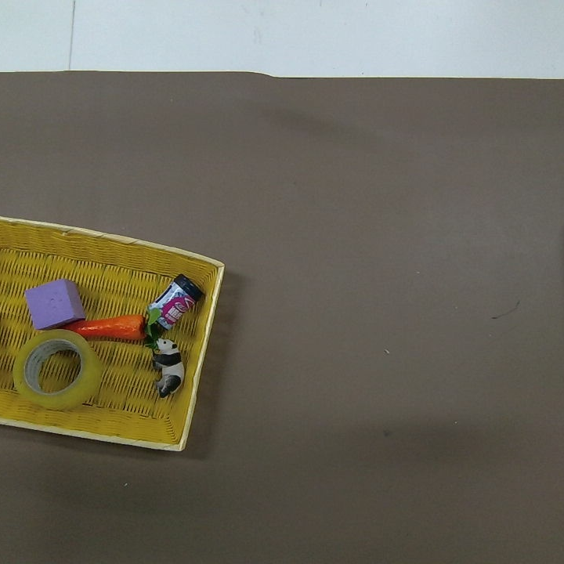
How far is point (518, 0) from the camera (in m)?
0.964
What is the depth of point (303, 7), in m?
0.961
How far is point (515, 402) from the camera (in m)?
0.855
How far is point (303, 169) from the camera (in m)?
0.909
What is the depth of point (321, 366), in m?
0.859
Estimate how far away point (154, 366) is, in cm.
84.6
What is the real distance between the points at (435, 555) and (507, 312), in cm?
39.7
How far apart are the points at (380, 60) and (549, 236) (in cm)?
41.7
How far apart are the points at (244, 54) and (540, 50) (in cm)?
52.0
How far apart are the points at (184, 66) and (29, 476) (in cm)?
71.1
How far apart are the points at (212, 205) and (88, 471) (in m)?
0.463
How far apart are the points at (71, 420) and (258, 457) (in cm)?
28.6
